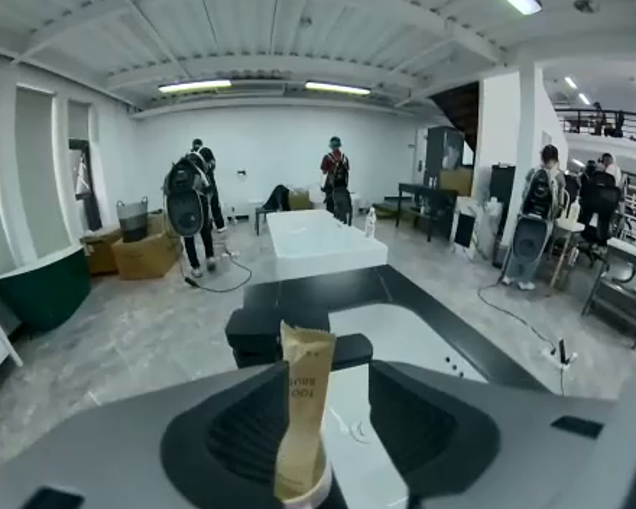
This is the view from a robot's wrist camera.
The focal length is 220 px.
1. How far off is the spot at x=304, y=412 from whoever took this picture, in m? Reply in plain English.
The spot at x=304, y=412 is at a depth of 0.16 m.
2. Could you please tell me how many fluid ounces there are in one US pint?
16 fluid ounces
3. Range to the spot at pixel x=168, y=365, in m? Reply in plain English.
The range from the camera to the spot at pixel x=168, y=365 is 1.17 m.
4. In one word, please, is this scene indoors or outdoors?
Indoors
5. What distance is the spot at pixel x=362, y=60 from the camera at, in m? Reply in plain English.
The range from the camera to the spot at pixel x=362, y=60 is 2.77 m.
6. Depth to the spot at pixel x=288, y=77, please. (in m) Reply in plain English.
The distance from the camera to the spot at pixel x=288, y=77 is 3.39 m.
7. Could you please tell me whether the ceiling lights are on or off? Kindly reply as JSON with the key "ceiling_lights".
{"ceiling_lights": "on"}
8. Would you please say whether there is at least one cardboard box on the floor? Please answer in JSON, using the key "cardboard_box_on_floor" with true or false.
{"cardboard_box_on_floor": true}
